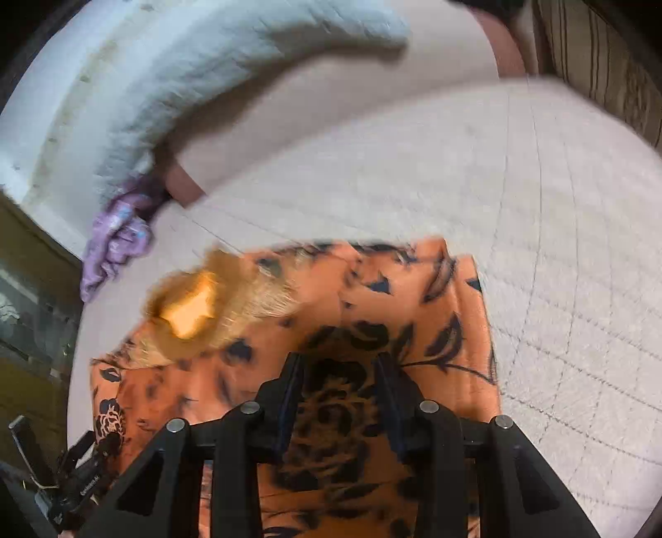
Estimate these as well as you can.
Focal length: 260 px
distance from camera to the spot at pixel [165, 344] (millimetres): 208
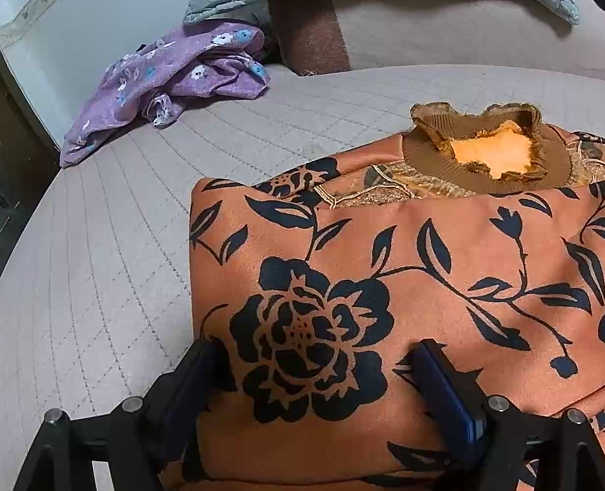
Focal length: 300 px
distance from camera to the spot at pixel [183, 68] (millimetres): 316
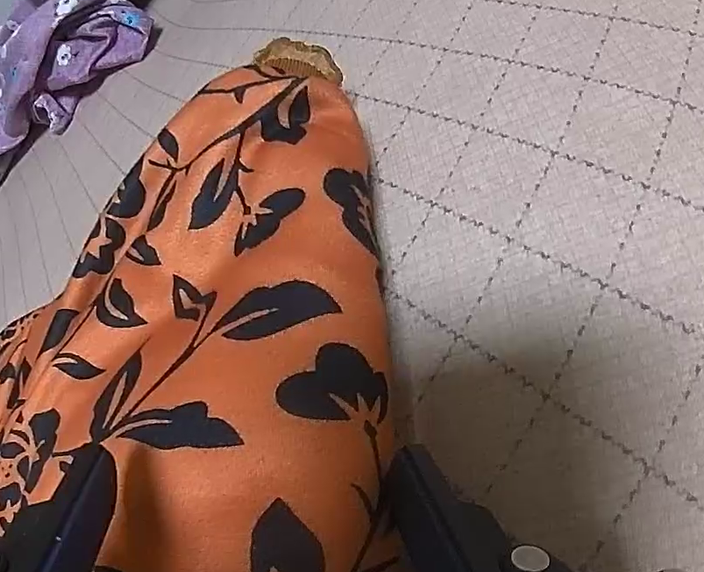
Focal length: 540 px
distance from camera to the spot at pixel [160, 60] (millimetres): 416
